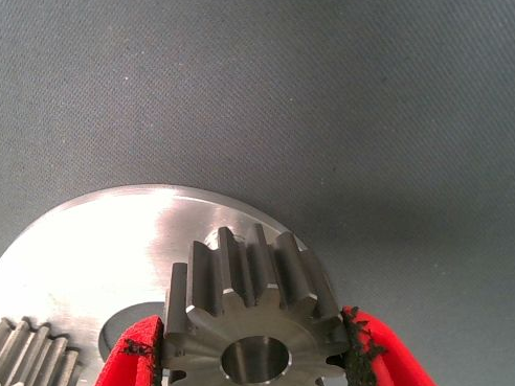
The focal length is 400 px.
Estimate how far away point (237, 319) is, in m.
0.08
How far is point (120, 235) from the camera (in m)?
0.13
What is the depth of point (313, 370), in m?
0.09
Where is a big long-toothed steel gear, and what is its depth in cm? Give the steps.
Position in the image: (252, 332)
Endpoints: (165, 322), (340, 322)
Apparent size = 340 - 165 = 175 px
Real size ~ 3.7 cm
Depth = focal length * real size / apparent size = 400 * 3.7 / 175 = 8.5 cm
